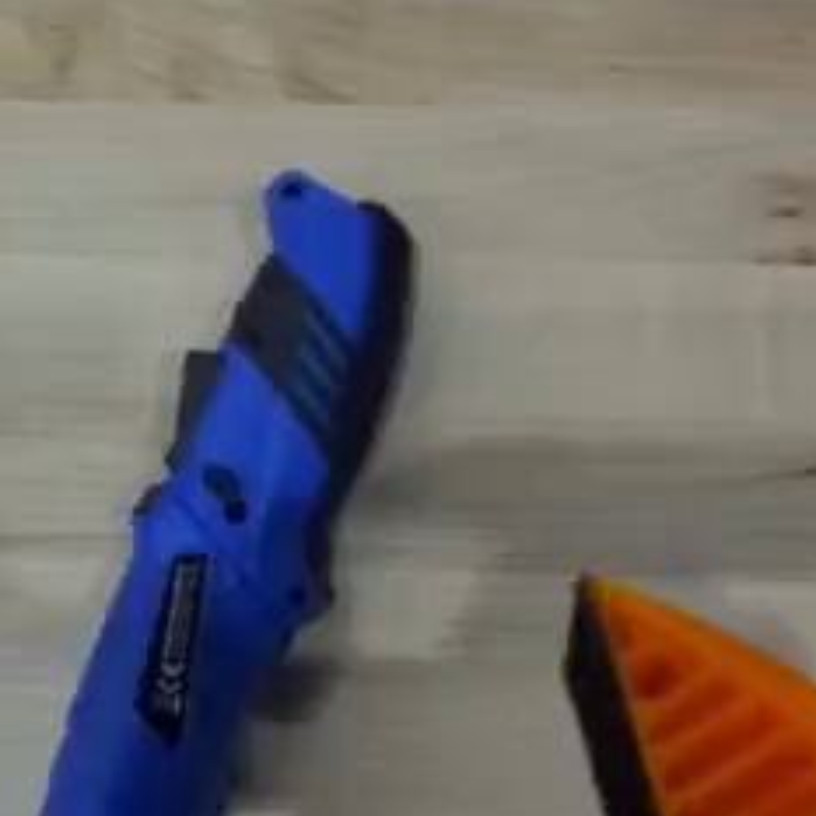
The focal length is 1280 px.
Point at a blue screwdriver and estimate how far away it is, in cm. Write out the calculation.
Pixel: (222, 590)
Edge pixels: (135, 552), (322, 613)
Apparent size = √((322 − 135)² + (613 − 552)²) = 197 px
Real size ≈ 5.4 cm
Depth = focal length × real size ÷ apparent size = 1280 × 5.4 ÷ 197 = 35.1 cm
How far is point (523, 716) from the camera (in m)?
0.370
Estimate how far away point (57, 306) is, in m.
0.382
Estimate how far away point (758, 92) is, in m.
0.367
